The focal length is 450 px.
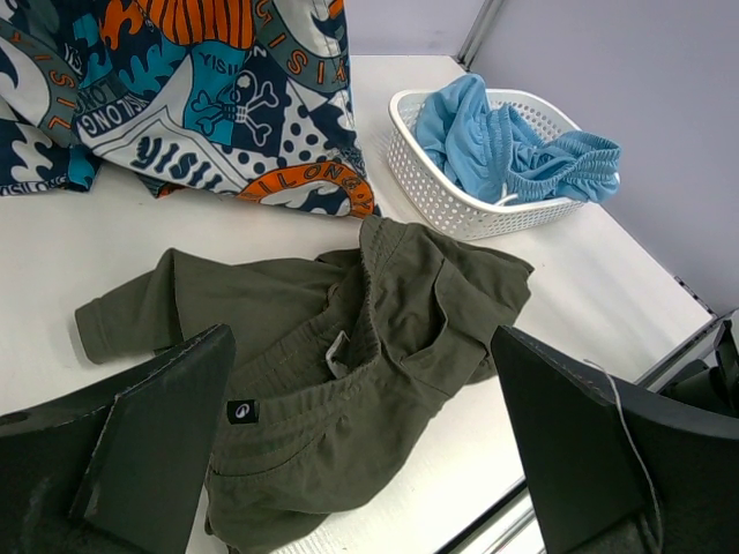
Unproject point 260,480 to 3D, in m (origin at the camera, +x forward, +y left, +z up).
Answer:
(0.279, 0.069, -0.124)

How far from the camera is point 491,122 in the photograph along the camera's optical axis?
656 millimetres

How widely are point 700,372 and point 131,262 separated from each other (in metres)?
0.692

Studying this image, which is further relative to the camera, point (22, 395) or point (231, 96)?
point (231, 96)

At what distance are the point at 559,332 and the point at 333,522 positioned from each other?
363 millimetres

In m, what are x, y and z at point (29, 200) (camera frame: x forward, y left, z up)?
(0.435, 0.334, 0.079)

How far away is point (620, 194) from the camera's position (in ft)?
2.713

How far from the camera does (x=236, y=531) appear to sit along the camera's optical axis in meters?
0.285

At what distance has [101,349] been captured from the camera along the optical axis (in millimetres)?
350

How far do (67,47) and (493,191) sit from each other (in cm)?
49.2

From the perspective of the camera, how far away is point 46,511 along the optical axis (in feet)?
0.211

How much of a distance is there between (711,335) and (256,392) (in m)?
0.675

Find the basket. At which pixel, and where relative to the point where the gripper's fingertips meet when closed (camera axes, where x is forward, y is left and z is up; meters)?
(462, 212), offset (0.395, -0.112, 0.102)

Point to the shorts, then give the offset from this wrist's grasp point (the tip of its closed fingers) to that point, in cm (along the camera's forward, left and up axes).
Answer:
(346, 346), offset (24.2, 1.9, -3.8)

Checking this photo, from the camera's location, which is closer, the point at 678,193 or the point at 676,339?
the point at 676,339

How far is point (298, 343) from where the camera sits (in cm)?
38.2

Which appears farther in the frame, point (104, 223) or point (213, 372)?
point (104, 223)

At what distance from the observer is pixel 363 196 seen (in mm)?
508

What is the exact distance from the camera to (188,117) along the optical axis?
0.429m
